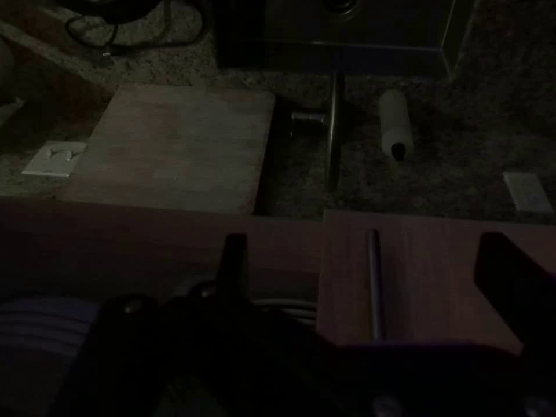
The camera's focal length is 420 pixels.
Estimate, in the real 3D scene, the distance from the faucet seen at 335,134 to the cutting board seen at 174,145. Round it.
=> 37 cm
Estimate, in the real 3D scene, the distance from the surface at 158,122 to the white bottle seen at 394,118. Round it.
=> 52 cm
Estimate, in the real 3D scene, the distance from the surface at 288,155 to the surface at 34,41. Round it.
=> 66 cm
